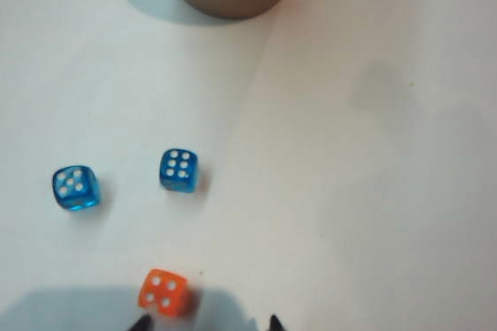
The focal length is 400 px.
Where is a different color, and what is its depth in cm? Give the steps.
Pixel: (164, 291)
Edges: (142, 284), (189, 301)
Span in pixels = √((189 − 142)² + (301 − 284)²) = 50 px
True span ≈ 1.6 cm
Distance = focal length × true span / span in pixels = 400 × 1.6 / 50 = 12.8 cm
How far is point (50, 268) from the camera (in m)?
0.130
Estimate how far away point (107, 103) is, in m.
0.154
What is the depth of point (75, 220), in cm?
13.6
